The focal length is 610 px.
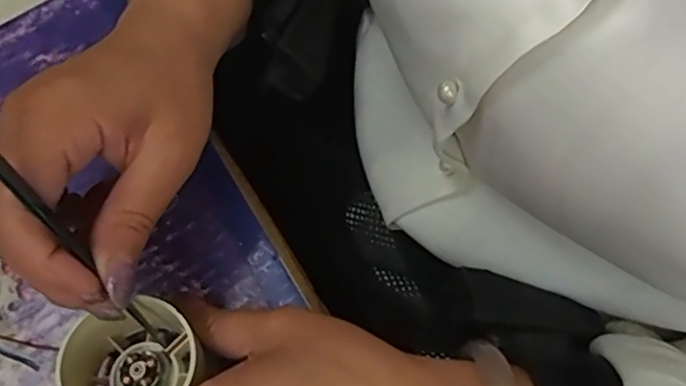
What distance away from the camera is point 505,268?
302mm

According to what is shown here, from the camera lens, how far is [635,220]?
0.633 feet

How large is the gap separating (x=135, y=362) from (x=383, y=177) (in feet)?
0.521

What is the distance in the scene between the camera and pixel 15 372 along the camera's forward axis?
0.273m

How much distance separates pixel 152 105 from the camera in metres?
0.219

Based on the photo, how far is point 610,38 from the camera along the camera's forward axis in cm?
18.9

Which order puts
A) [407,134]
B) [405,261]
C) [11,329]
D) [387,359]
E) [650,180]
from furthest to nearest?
[405,261] → [407,134] → [11,329] → [387,359] → [650,180]

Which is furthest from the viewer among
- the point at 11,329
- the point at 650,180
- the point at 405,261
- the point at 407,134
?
the point at 405,261

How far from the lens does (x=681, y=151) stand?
0.179m

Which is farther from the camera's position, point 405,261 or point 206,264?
point 405,261

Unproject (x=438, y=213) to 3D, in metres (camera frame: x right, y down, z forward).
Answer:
(0.048, 0.011, 0.316)

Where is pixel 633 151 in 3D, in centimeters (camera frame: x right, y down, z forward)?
(8.8, -1.3, 19.0)

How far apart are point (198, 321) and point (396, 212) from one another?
0.399 ft

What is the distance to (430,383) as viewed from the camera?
221 millimetres

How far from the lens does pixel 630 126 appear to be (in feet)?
0.623

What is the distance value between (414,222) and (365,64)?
0.303 ft

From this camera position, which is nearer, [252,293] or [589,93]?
[589,93]

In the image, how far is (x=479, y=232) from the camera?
1.011 ft

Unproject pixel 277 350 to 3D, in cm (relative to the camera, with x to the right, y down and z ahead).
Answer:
(-2.4, 5.7, 22.3)

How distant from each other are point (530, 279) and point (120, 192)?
0.628ft

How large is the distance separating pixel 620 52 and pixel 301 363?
0.145 m

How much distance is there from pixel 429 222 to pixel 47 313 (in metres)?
0.191
